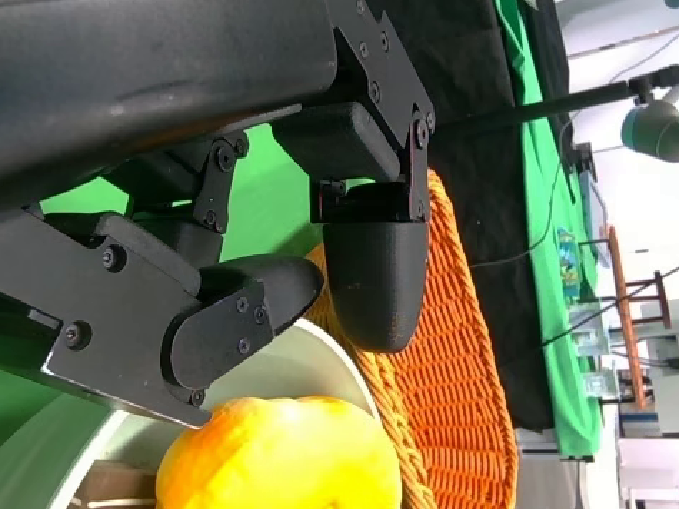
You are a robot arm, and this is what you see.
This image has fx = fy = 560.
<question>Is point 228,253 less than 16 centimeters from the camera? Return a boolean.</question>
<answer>False</answer>
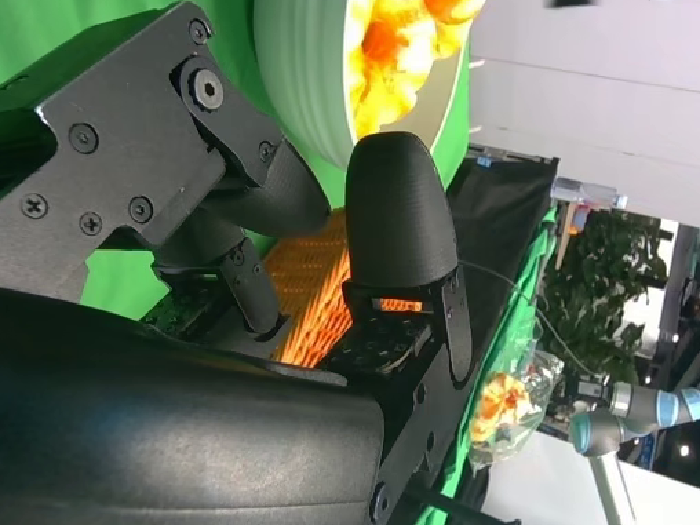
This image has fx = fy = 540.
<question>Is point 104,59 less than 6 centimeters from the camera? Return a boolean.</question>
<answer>False</answer>
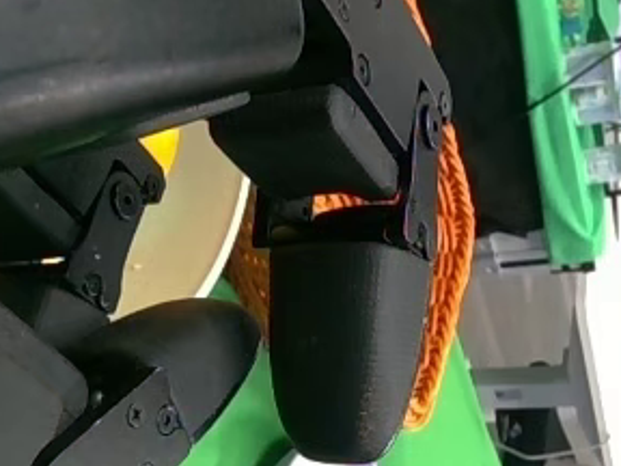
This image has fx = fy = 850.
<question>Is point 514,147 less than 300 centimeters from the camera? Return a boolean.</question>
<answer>True</answer>
